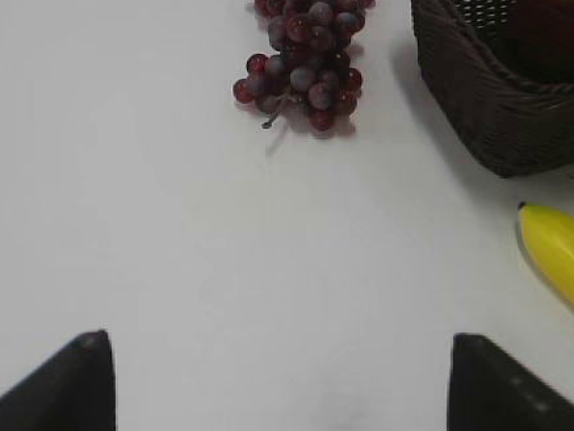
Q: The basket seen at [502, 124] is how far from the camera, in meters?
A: About 0.410 m.
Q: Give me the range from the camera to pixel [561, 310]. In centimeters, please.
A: About 40.4 cm.
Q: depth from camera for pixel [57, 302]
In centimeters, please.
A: About 37.7 cm.
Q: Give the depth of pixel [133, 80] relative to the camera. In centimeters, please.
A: About 50.7 cm.
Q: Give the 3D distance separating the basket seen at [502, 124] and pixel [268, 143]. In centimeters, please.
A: About 16.3 cm.
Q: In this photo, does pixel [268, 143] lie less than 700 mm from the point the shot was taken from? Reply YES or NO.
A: YES.
